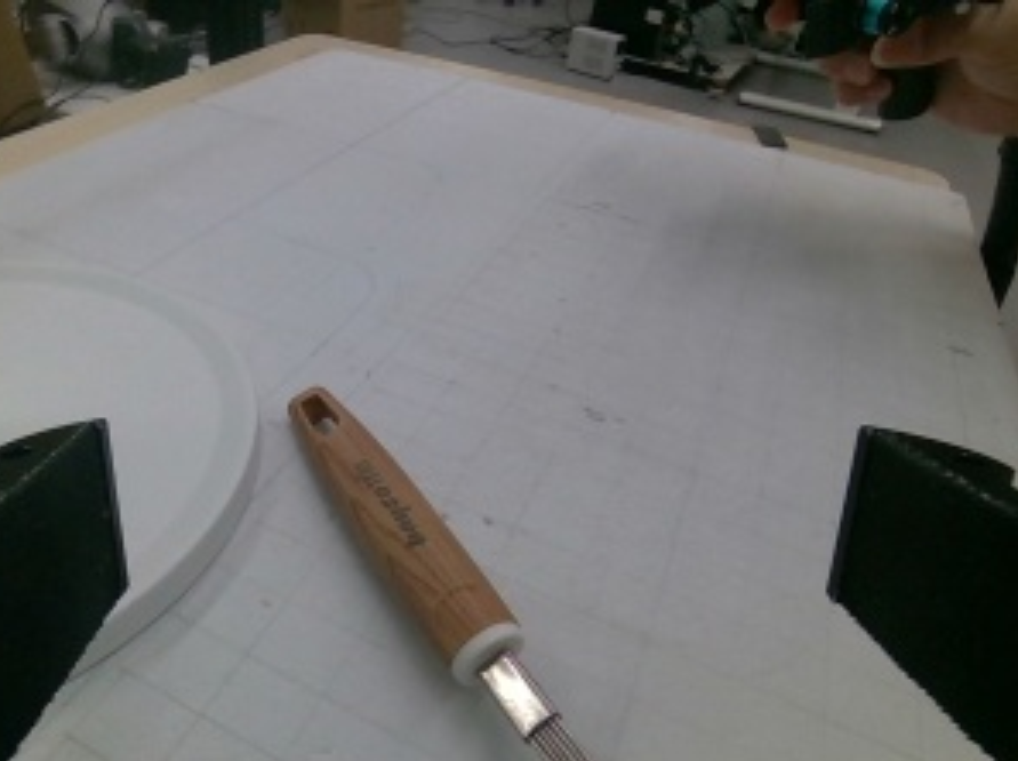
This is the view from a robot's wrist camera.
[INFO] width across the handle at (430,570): 2.1 cm
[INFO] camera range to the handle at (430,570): 19.6 cm
